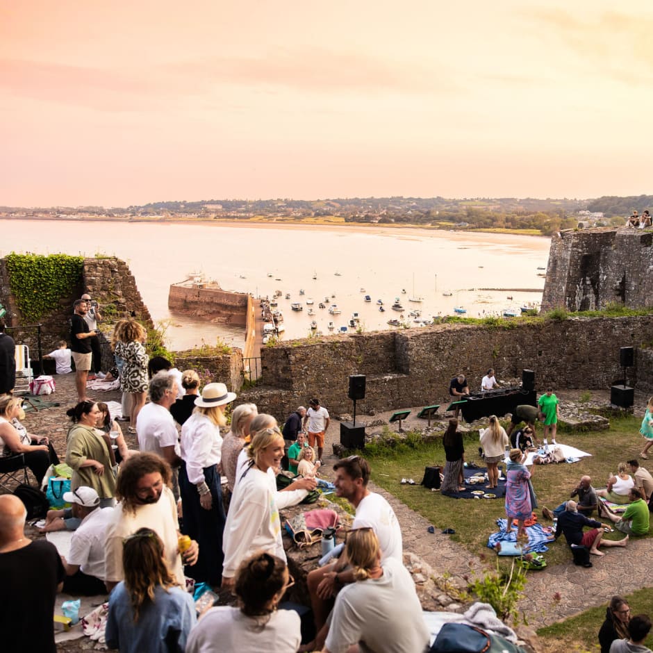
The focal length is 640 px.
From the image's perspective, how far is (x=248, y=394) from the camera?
14.1m

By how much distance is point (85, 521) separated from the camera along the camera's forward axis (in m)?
4.55

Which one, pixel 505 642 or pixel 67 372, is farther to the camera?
pixel 67 372

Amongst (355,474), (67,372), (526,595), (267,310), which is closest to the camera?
(355,474)

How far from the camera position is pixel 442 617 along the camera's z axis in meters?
4.00

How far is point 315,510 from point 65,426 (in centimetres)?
466

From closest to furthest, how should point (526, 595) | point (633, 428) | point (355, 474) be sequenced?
point (355, 474) < point (526, 595) < point (633, 428)

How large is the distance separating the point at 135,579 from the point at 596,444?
1168 centimetres

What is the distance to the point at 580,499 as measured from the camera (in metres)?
8.72

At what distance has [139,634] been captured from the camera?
10.0ft

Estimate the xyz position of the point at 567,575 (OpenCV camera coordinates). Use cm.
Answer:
(283, 292, 749)

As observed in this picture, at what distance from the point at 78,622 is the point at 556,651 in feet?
13.9

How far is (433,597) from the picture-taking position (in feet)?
14.3

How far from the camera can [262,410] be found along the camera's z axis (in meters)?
14.2

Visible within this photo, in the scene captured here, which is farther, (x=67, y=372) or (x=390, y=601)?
(x=67, y=372)

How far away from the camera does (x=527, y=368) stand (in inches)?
653

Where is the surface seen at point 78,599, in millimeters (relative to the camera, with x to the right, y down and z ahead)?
(-1738, 1918, 4477)

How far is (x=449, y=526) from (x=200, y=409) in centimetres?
529

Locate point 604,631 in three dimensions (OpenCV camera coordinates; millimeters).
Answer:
(2432, 2663, 5578)

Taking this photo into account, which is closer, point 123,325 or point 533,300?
point 123,325

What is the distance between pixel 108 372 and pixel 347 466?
7.73m

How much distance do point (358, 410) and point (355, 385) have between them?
2.16 m

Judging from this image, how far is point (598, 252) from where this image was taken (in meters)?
22.1
